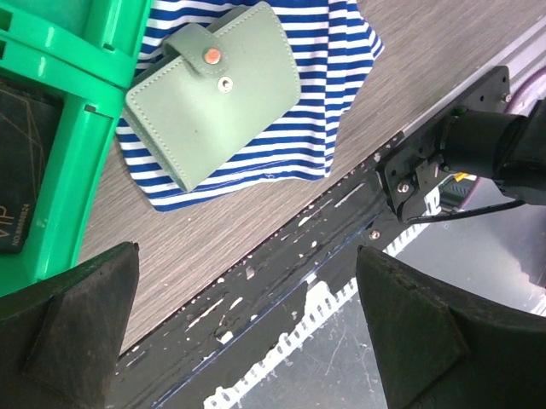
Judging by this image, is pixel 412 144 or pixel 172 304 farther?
pixel 412 144

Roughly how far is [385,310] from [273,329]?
24.2 centimetres

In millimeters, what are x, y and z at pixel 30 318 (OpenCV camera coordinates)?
(-51, 24, 74)

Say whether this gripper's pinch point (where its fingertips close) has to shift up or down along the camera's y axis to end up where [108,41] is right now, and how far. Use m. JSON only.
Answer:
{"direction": "up", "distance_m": 0.095}

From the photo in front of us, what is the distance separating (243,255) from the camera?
30.2cm

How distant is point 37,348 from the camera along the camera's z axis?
7.6 centimetres

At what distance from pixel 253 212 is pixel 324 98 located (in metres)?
0.103

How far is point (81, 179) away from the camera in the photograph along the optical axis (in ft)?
0.597

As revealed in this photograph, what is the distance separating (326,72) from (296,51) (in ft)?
0.091

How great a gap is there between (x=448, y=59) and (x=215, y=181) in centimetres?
26.7

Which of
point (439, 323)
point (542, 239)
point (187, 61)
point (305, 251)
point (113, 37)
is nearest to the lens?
point (439, 323)

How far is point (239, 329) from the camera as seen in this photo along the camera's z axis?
0.322 m

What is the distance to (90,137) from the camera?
0.178 metres

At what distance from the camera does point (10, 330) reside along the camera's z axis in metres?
0.067

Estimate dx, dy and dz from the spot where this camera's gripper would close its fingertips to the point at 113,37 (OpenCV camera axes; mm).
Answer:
(-64, -98, 21)

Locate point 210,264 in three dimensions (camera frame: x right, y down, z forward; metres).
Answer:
(-0.049, 0.047, 0.287)

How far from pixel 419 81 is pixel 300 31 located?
0.502 ft

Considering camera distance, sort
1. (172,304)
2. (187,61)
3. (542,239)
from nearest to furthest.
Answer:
1. (187,61)
2. (172,304)
3. (542,239)

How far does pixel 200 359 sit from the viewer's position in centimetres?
30.8

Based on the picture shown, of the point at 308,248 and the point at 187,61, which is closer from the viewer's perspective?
the point at 187,61

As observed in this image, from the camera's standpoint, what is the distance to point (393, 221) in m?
0.392

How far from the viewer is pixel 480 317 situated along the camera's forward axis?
75mm

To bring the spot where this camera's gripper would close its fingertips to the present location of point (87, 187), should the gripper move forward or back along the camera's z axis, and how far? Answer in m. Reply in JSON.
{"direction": "forward", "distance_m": 0.037}

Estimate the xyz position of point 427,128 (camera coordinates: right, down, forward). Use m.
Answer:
(0.151, -0.074, 0.368)

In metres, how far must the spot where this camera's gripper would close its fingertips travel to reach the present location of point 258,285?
0.179

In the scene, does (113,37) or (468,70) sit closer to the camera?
(113,37)

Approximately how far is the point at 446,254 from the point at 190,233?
0.341 meters
